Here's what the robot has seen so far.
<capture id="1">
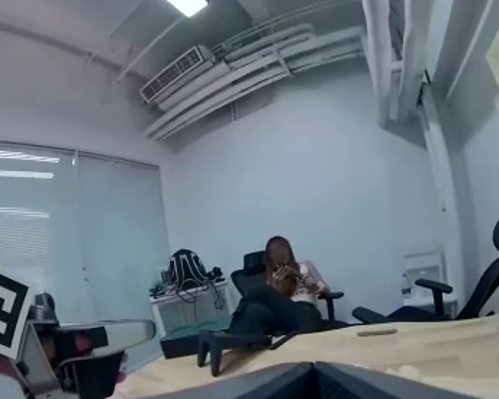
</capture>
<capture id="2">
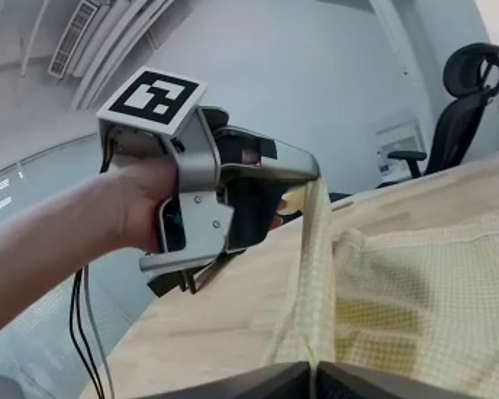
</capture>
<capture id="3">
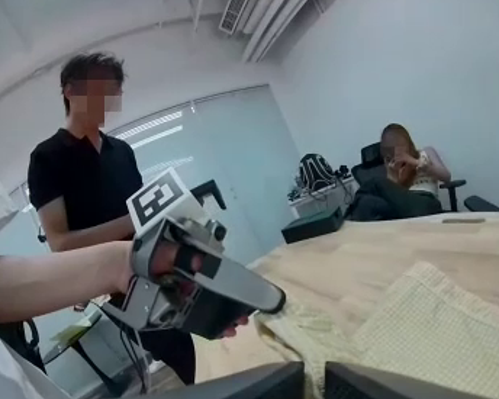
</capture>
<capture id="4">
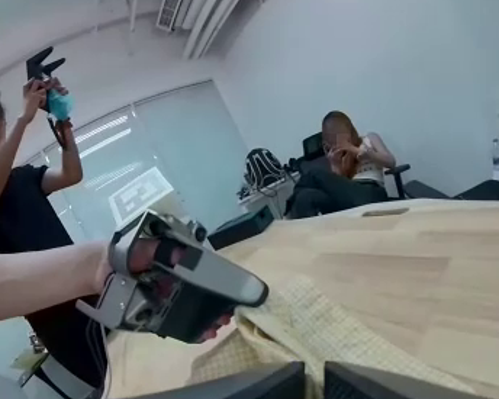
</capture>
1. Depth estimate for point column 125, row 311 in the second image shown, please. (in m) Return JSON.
{"value_m": 2.06}
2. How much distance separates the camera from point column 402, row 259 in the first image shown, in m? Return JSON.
{"value_m": 1.49}
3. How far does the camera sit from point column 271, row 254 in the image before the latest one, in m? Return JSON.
{"value_m": 0.87}
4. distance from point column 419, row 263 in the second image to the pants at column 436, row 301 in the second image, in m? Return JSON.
{"value_m": 0.07}
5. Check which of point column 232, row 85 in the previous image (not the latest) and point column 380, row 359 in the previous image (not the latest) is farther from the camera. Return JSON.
{"value": "point column 232, row 85 in the previous image (not the latest)"}
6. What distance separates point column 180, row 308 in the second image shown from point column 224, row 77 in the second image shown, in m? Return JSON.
{"value_m": 2.04}
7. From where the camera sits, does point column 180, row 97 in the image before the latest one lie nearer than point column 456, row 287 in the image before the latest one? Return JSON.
{"value": false}
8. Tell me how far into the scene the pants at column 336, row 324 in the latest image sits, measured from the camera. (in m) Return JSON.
{"value_m": 0.19}
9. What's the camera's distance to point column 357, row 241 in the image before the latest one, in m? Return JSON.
{"value_m": 0.58}
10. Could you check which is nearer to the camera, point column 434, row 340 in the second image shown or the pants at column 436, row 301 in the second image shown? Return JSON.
{"value": "point column 434, row 340 in the second image shown"}
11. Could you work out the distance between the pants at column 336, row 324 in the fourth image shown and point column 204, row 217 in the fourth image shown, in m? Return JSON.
{"value_m": 2.58}
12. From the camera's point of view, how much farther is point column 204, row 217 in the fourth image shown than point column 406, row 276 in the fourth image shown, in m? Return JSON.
{"value_m": 2.49}
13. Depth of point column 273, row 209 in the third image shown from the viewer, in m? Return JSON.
{"value_m": 2.83}
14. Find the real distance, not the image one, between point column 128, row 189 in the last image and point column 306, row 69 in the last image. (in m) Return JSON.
{"value_m": 2.19}
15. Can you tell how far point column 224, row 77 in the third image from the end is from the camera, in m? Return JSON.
{"value_m": 2.04}
